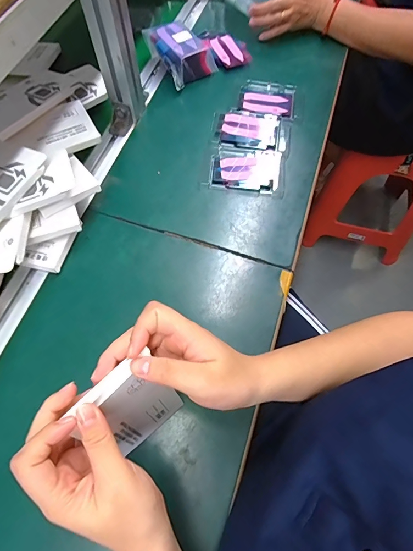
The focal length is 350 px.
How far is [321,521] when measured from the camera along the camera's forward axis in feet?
0.720

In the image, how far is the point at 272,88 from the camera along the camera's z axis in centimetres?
59.4

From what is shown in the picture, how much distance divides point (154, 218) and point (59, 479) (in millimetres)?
335

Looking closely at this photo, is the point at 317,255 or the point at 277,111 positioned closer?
the point at 277,111

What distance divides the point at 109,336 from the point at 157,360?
0.183 meters

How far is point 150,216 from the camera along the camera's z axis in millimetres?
489

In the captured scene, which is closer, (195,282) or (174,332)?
(174,332)

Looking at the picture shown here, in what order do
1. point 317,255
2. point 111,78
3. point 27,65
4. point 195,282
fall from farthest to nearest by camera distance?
point 317,255 > point 27,65 > point 111,78 > point 195,282

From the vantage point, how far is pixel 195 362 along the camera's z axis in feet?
0.890

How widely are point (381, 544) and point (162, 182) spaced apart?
0.460 metres

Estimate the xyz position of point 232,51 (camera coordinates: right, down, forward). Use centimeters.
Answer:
(4.6, -40.5, 62.8)

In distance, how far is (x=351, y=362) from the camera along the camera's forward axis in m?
0.328

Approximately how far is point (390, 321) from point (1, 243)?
433 mm

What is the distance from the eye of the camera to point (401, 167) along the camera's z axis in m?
0.919

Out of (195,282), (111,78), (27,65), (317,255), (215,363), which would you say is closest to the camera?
(215,363)

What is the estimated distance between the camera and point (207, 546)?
332 millimetres

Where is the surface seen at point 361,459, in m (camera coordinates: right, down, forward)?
(0.102, 0.121, 0.228)

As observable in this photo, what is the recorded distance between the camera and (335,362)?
329 mm

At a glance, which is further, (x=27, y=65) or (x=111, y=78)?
(x=27, y=65)

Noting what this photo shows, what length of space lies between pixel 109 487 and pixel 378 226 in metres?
1.392

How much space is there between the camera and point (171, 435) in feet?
1.219

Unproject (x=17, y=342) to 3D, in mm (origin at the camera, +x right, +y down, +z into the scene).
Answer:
(-224, 79, 413)

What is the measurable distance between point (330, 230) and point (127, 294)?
0.935 metres
